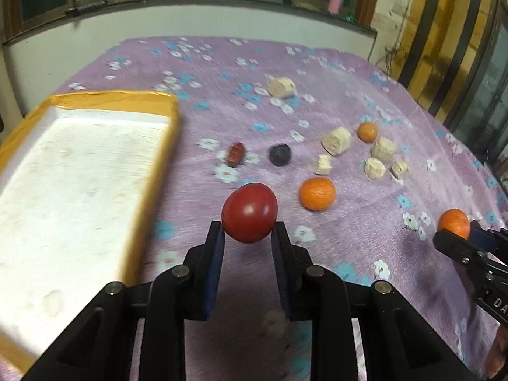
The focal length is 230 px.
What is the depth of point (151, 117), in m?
0.264
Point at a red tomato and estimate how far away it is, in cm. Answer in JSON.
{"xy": [249, 212], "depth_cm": 10.3}
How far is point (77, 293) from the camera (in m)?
0.117
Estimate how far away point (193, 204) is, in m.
0.197
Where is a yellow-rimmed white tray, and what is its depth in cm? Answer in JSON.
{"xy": [54, 220], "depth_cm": 15.3}
